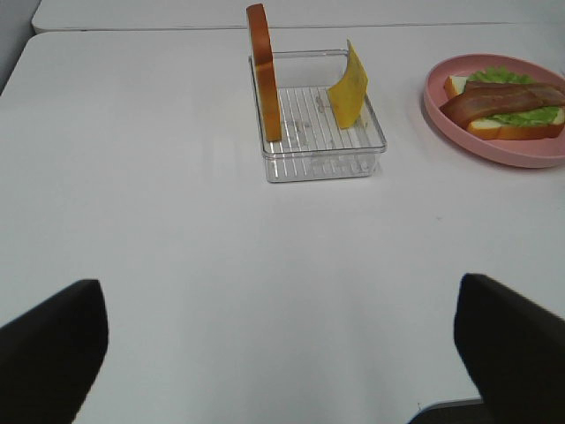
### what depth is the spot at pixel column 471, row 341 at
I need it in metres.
0.113 metres.

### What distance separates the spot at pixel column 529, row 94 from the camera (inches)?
20.5 inches.

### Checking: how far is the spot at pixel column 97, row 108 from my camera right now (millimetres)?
552 millimetres.

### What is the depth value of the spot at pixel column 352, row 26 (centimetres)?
70.8 centimetres.

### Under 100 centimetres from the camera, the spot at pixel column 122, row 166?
Yes.

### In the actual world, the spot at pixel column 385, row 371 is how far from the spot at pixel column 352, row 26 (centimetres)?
54.7 centimetres.

